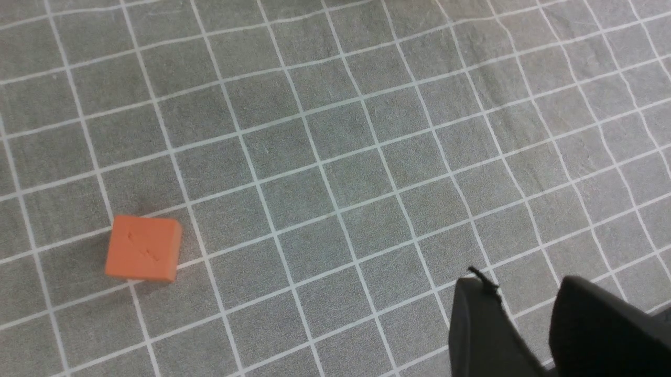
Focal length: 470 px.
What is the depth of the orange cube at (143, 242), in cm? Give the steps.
Physical size ≈ 3.7 cm
Opposite edges: (141, 280), (146, 217)
Size in pixels = √((146 - 141)² + (280 - 217)²) = 63 px
Distance = focal length · physical size / size in pixels = 470 · 3.7 / 63 = 27.6 cm
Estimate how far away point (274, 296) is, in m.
0.322
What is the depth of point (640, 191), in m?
0.410
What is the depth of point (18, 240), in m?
0.296
